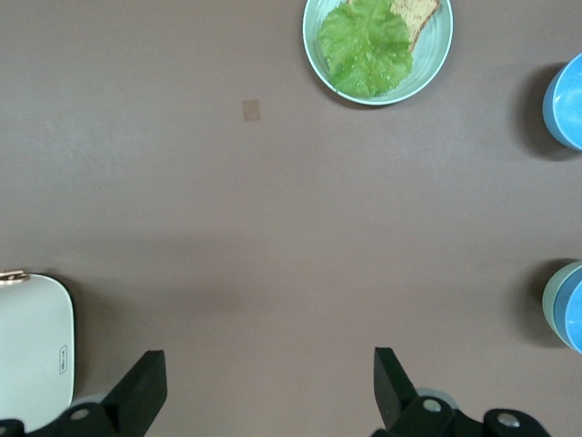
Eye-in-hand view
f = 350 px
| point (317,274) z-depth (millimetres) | 526 |
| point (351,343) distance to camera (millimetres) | 537 |
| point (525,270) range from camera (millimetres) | 518 |
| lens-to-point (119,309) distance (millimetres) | 540 |
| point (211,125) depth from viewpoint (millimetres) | 504 |
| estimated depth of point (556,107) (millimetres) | 479 |
